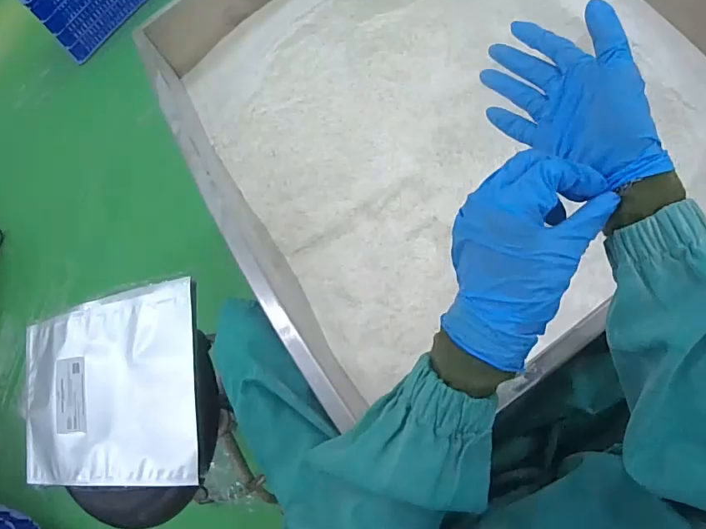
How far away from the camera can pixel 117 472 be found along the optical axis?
566 mm

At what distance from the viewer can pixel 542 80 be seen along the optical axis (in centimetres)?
35.4

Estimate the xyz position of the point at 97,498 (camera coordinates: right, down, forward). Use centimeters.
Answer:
(-37.1, 29.8, 58.9)

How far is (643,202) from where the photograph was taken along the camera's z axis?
271mm

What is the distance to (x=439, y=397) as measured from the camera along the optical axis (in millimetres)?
287

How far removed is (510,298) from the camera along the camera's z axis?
0.271m

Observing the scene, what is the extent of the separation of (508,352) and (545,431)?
0.232 meters

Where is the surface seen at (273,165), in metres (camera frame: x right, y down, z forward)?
(-0.127, -0.152, 0.779)

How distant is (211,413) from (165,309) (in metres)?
0.137

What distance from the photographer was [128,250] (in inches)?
76.45

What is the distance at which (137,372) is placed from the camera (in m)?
0.598

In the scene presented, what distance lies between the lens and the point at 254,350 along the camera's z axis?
0.490 m

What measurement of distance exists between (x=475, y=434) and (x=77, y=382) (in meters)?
0.569

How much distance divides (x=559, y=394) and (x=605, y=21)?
0.341 meters

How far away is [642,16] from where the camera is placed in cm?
65.5

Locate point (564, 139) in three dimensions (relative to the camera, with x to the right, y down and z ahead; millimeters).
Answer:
(140, -88, 321)
